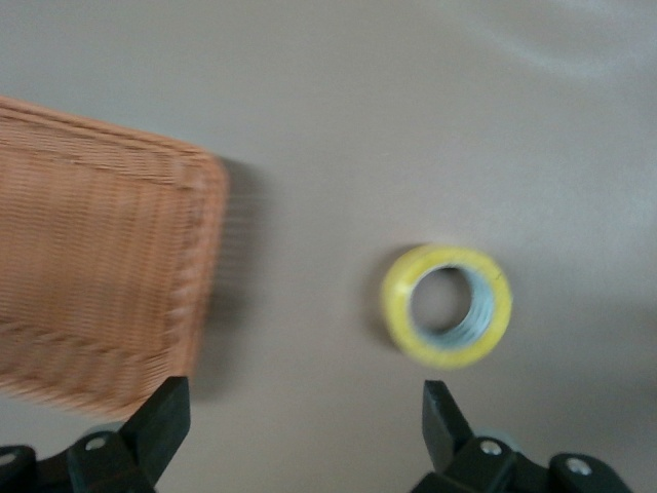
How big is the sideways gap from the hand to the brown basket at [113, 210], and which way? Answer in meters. left by 0.200 m
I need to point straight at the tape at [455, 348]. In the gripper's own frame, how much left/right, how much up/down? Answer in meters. right by 0.121 m / down by 0.043 m
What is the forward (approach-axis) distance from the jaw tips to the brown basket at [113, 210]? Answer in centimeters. roughly 22.3 cm
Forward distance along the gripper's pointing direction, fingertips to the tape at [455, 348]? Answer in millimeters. roughly 190 mm
